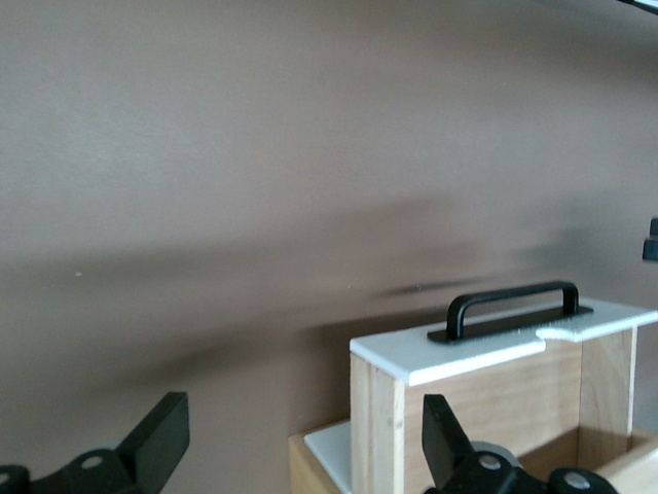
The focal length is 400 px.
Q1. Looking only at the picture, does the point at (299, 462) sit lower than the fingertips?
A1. yes

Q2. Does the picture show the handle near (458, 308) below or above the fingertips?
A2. above

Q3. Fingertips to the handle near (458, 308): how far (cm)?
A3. 21.0 cm

